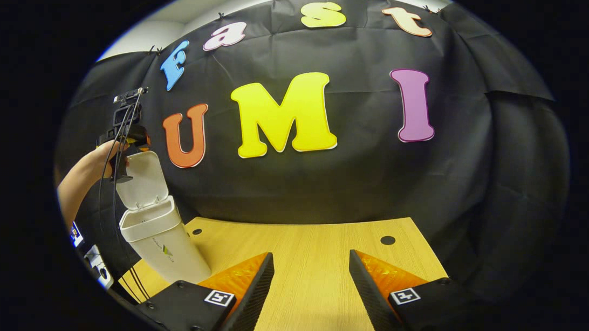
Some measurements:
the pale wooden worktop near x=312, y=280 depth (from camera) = 0.385 meters
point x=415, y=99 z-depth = 0.429 meters
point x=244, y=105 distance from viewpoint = 0.583 meters
